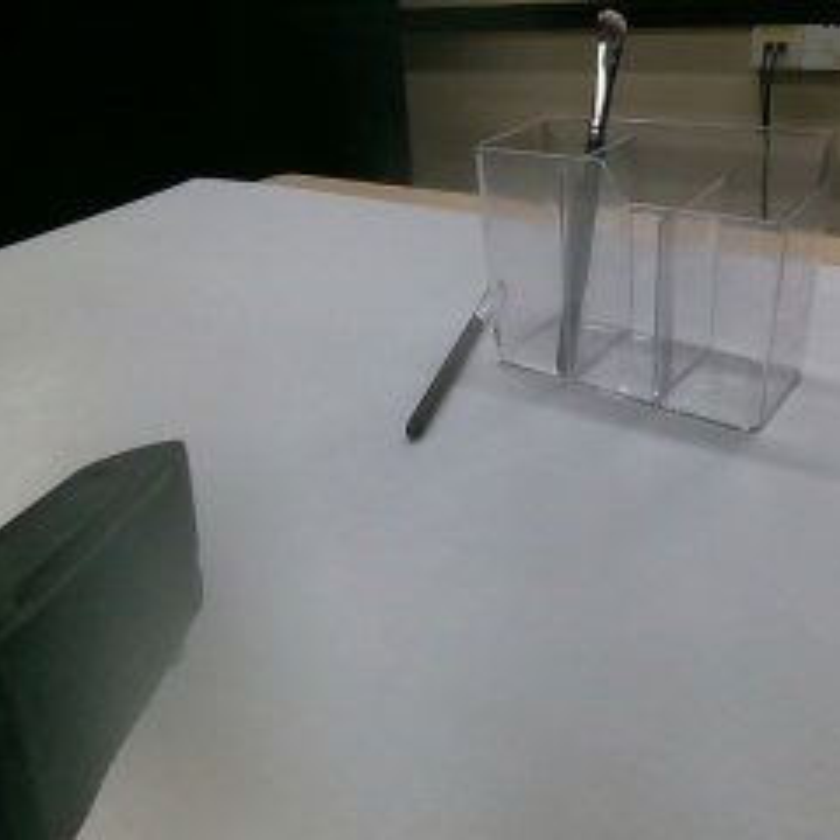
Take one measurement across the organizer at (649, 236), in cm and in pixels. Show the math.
Actual size ≈ 11.7 cm
Edges: (640, 401), (657, 122)
Size in the image = √((657 - 640)² + (401 - 122)²) = 280 px
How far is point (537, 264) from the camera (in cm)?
31.7
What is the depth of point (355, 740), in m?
0.199
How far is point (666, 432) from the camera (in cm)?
30.2
